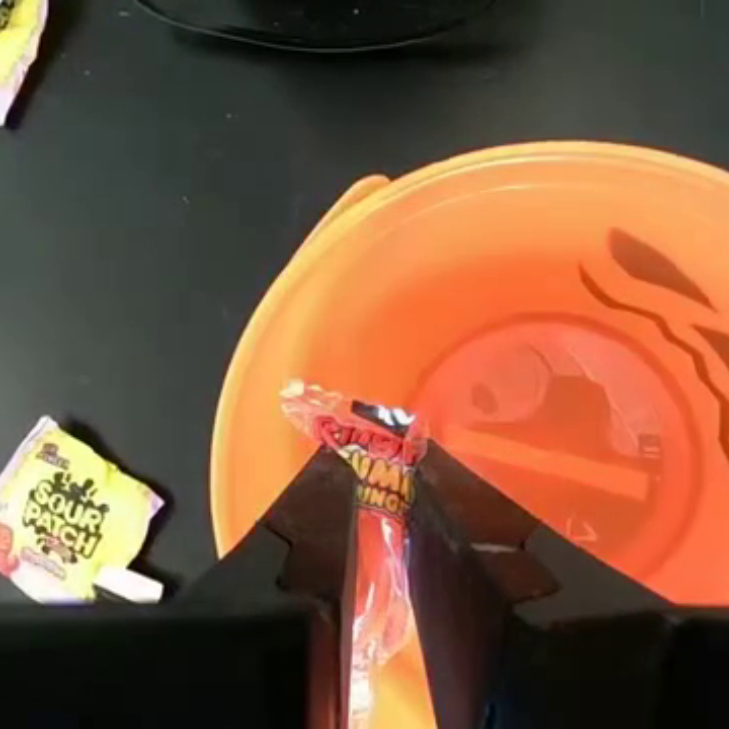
tool tip to the yellow candy at (67, 513) along axis: 15.1 centimetres
horizontal and vertical gripper correction for the reddish wrapped candy at (367, 450): 0.3 centimetres to the left and 0.9 centimetres up
fingertip centering move for the yellow candy at (67, 513): 12.1 centimetres to the left and 10.9 centimetres down
